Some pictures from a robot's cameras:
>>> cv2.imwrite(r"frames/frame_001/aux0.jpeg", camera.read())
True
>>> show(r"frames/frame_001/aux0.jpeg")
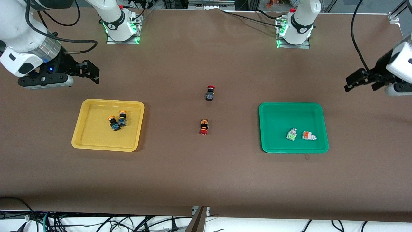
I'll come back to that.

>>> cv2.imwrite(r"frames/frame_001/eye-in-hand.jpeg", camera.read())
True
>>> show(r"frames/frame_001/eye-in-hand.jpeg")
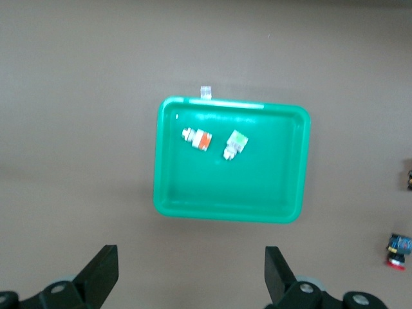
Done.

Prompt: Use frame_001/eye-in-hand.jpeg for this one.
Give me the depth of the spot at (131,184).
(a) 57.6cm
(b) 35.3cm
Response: a

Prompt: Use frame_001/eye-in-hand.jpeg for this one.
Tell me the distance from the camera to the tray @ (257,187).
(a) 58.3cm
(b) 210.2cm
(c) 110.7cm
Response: a

